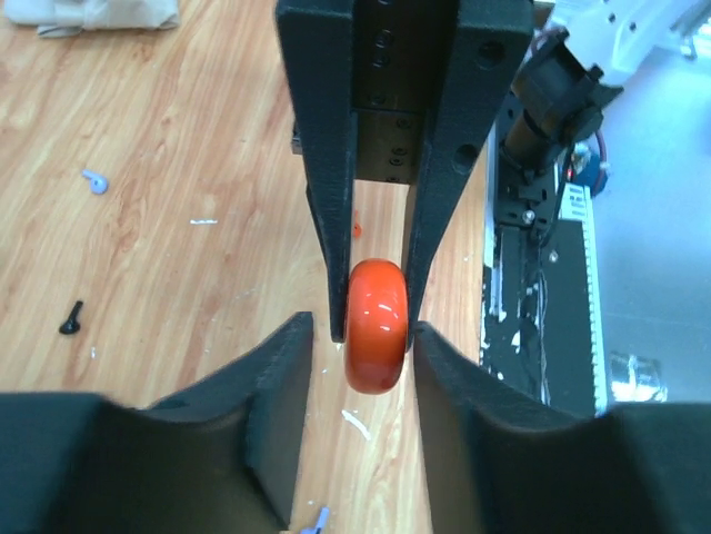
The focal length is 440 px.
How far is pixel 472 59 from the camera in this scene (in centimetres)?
11.9

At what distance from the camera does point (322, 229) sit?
156 millimetres

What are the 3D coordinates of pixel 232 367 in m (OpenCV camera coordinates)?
(-0.029, 0.021, 0.096)

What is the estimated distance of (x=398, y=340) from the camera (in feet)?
0.475

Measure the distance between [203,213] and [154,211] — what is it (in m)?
0.048

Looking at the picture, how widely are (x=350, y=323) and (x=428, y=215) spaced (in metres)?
0.046

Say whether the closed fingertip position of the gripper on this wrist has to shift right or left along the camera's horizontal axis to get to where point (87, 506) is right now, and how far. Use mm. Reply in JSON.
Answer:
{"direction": "left", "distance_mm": 22}

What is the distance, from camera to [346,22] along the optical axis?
0.375 ft

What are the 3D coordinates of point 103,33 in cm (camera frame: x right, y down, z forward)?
(-31.1, -28.5, 51.6)

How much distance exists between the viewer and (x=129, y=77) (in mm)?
497

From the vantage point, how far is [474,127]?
13.5 cm

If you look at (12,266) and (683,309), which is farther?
(683,309)

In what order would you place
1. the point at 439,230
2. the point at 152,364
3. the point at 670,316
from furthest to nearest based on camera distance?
1. the point at 670,316
2. the point at 152,364
3. the point at 439,230

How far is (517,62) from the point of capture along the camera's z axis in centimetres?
11.9

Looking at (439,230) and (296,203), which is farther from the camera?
(296,203)

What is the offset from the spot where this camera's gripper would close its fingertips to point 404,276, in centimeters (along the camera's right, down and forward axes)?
(1.7, -1.6, 1.5)

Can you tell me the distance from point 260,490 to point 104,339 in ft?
1.234

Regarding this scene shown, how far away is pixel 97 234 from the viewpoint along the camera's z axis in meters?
0.422

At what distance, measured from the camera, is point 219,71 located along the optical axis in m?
0.516

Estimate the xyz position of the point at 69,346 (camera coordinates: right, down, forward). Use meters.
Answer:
(-0.259, 0.067, 0.380)

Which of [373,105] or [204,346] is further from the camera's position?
[204,346]

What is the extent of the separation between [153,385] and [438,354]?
1.137ft

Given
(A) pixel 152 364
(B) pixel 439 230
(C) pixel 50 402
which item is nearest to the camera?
(C) pixel 50 402

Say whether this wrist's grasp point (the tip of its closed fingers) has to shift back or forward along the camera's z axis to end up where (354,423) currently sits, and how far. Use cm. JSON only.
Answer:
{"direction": "forward", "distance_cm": 23.7}

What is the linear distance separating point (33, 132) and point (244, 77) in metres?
0.233

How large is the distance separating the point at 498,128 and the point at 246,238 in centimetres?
32.7

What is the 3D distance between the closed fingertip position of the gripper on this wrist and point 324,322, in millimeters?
273
